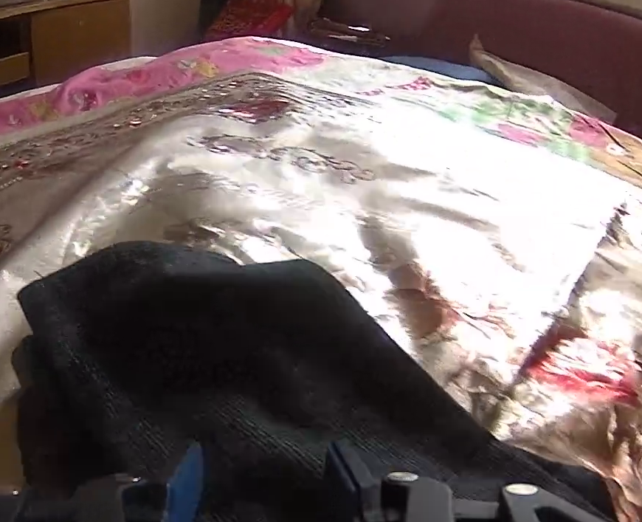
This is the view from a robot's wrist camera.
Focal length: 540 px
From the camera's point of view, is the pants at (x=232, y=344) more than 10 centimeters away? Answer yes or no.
Yes

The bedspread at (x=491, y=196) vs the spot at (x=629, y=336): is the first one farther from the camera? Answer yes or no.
Yes

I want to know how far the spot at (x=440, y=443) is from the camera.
Roughly 23.2 centimeters.

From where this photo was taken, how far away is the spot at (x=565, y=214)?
It's 56.5 centimeters away.

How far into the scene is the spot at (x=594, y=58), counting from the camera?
Its depth is about 174.8 centimeters.

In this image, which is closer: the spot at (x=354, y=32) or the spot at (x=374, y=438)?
The spot at (x=374, y=438) is the nearer one.

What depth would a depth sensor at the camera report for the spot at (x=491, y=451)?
Maybe 21.9 centimeters.

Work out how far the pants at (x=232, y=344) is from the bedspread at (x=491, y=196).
40.3 centimeters or so.

